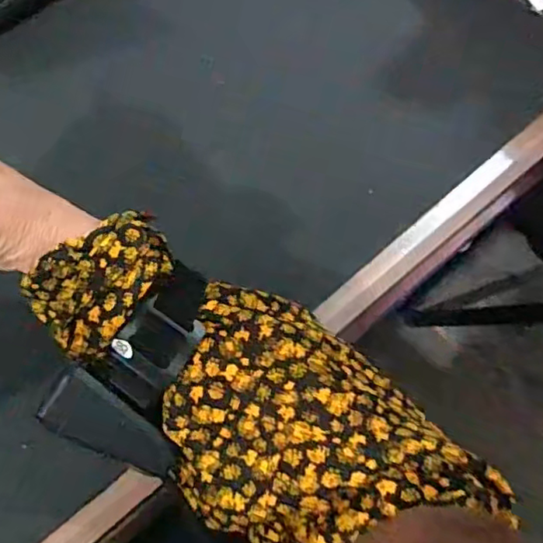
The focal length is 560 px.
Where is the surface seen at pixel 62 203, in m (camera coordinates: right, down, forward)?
(-0.109, -0.035, 0.274)

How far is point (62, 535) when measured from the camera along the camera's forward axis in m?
0.309

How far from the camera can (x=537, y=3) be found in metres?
0.507

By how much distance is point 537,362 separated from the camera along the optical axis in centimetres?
123.4

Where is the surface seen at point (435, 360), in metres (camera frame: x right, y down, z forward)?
(0.315, 0.158, 1.306)

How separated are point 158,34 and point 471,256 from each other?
3.154ft

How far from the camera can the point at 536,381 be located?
1.235m

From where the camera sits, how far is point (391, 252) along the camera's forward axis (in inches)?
15.63

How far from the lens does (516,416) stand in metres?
1.247

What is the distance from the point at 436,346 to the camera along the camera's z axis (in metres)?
1.306

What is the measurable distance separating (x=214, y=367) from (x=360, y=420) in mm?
70

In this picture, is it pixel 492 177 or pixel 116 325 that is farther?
pixel 492 177

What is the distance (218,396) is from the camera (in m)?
0.285

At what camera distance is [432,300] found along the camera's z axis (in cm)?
131.0

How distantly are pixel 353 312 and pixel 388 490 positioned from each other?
128 mm

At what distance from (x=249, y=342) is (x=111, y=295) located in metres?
0.072

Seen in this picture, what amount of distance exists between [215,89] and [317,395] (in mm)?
334

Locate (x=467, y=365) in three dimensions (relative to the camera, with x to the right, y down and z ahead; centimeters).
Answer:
(37.0, 16.4, 129.0)

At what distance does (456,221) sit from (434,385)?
94.2 centimetres
